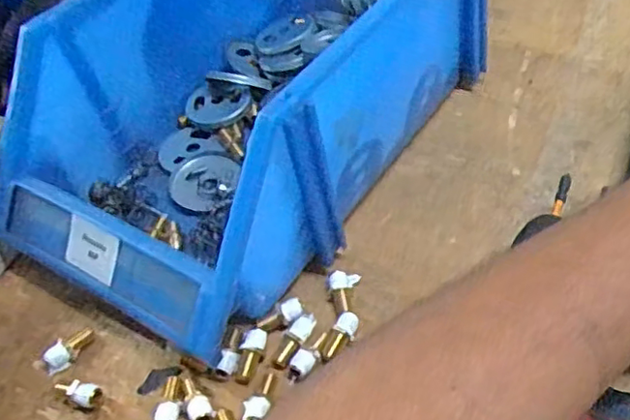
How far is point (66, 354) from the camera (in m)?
0.35
